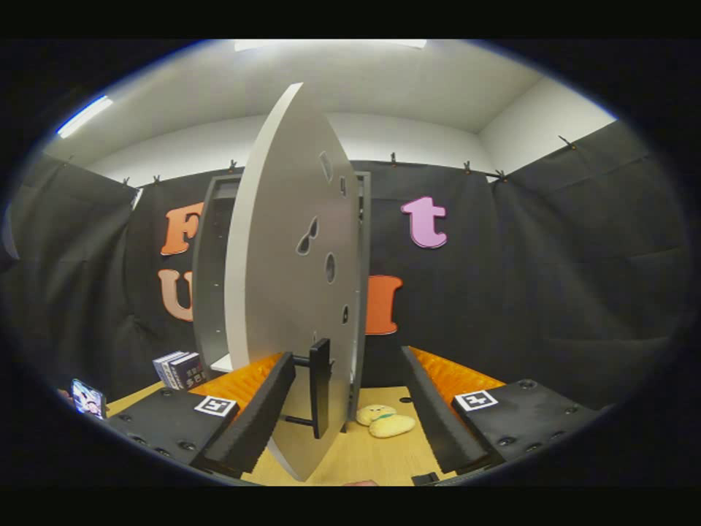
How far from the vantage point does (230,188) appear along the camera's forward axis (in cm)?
56.1

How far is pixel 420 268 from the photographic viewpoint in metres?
0.944

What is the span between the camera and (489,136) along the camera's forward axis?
1763 mm

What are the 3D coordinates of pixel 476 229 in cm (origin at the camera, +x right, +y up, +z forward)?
(57.3, 17.8, 97.4)

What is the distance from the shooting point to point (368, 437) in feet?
2.097

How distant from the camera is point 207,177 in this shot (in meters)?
1.045

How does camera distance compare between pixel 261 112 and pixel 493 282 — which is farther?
pixel 261 112

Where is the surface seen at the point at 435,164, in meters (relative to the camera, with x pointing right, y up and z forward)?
(0.720, 0.965, 1.775)

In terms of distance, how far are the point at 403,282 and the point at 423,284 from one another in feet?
0.285

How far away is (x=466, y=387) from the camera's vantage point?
3.61 inches

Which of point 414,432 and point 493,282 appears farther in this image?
point 493,282

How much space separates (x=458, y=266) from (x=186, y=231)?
126.0 cm

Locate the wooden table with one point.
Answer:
[375, 456]

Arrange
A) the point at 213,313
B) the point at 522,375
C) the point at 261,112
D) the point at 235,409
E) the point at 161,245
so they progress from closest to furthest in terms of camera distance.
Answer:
the point at 235,409 < the point at 213,313 < the point at 522,375 < the point at 161,245 < the point at 261,112

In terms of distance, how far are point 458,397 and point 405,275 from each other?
881 millimetres

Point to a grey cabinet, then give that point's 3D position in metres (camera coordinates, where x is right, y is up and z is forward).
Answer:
(208, 270), at (-0.367, -0.019, 0.542)

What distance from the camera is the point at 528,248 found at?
862 millimetres

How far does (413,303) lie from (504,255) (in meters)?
0.520

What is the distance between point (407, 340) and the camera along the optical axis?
921 millimetres
